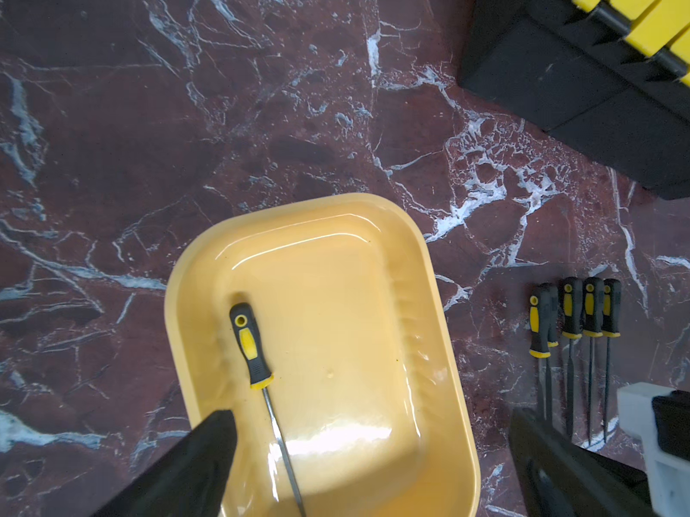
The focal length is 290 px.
Depth ordering question: pixel x=583, y=28 in front of pixel x=387, y=396 relative to the camera?
Yes

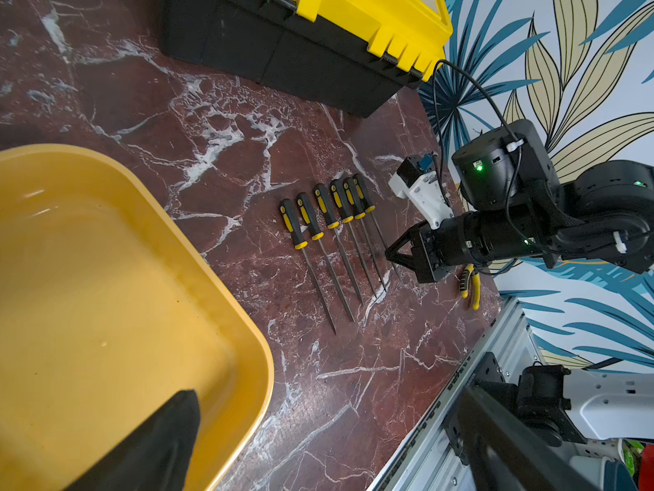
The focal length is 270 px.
Depth ordering question: pixel x=203, y=413 in front of pixel x=336, y=292 relative to the camera?
Yes

